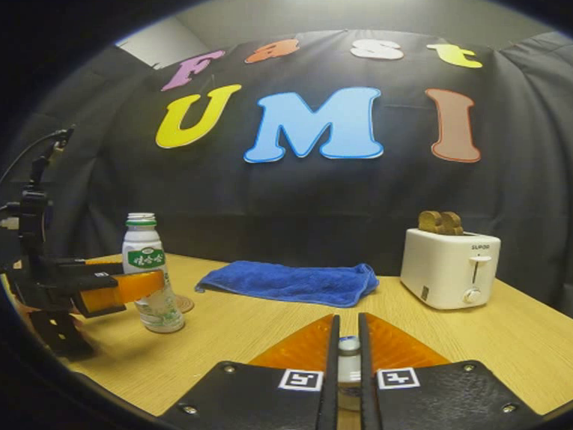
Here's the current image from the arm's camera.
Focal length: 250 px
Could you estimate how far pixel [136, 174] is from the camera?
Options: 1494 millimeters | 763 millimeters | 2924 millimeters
763 millimeters
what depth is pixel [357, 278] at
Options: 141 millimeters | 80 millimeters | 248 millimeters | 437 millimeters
437 millimeters
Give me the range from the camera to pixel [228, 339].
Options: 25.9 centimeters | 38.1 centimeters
25.9 centimeters
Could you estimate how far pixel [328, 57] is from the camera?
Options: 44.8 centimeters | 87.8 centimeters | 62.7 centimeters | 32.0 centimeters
62.7 centimeters
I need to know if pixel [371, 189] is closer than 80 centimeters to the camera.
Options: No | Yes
Yes
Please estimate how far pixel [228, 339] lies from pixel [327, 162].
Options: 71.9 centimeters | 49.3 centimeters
49.3 centimeters
